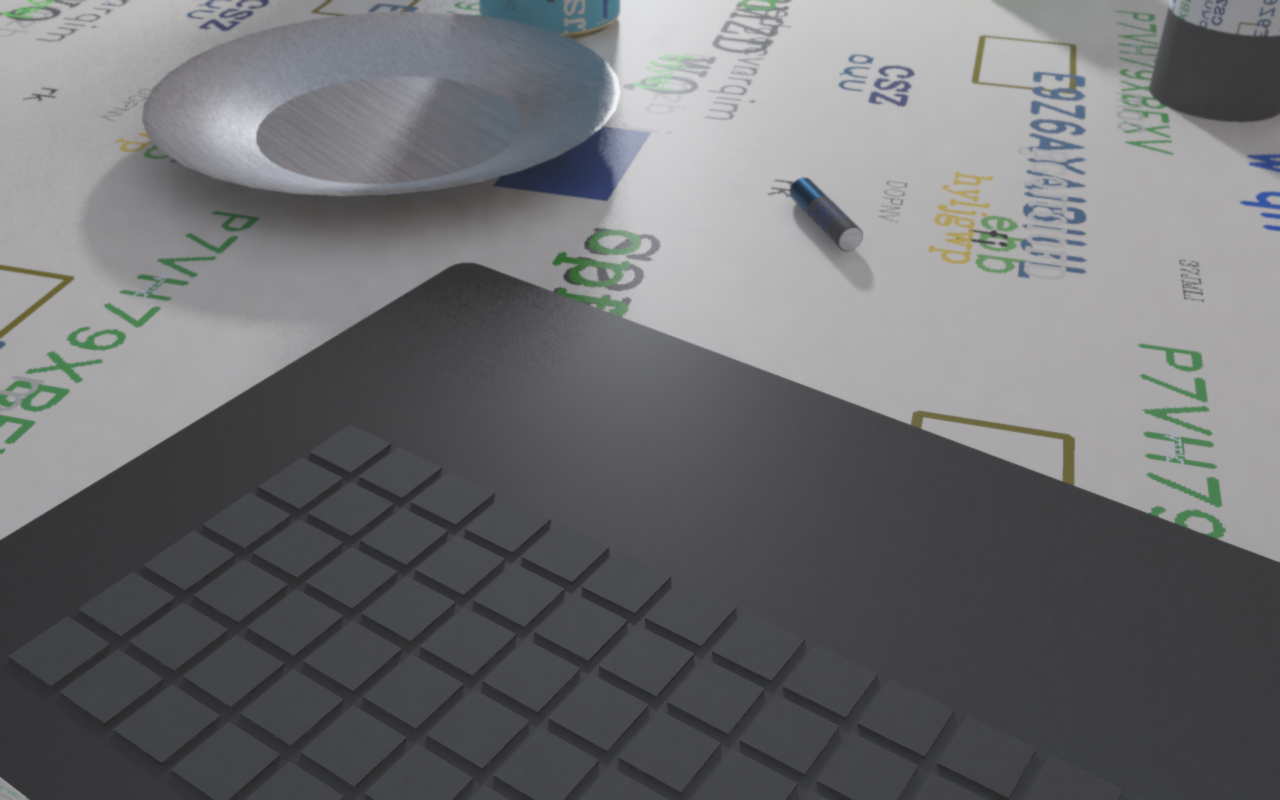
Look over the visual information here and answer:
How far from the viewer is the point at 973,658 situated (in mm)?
310

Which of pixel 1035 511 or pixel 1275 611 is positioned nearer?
pixel 1275 611

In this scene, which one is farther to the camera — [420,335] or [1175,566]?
[420,335]

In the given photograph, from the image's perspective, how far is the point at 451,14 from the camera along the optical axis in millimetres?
644

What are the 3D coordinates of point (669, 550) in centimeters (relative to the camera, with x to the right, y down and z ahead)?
(0.8, 3.9, 34.0)

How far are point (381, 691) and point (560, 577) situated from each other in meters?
0.054

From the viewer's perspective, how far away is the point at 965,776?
0.281m

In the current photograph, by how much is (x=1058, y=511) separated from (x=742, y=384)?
0.100 meters

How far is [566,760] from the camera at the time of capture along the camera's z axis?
0.283m

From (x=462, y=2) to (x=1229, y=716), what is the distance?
56.0 cm

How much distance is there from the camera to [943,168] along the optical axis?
1.819 ft

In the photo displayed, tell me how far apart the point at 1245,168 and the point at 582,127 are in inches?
11.00

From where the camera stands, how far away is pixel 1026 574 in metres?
0.334

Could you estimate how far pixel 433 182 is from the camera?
0.510 meters

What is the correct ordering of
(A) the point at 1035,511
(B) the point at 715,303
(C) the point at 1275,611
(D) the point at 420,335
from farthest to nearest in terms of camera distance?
1. (B) the point at 715,303
2. (D) the point at 420,335
3. (A) the point at 1035,511
4. (C) the point at 1275,611

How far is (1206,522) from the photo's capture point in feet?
1.212

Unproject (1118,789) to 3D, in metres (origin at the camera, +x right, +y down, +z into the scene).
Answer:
(0.101, 0.082, 0.278)

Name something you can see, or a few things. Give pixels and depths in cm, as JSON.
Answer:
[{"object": "battery", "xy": [826, 214], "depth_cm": 50.0}]
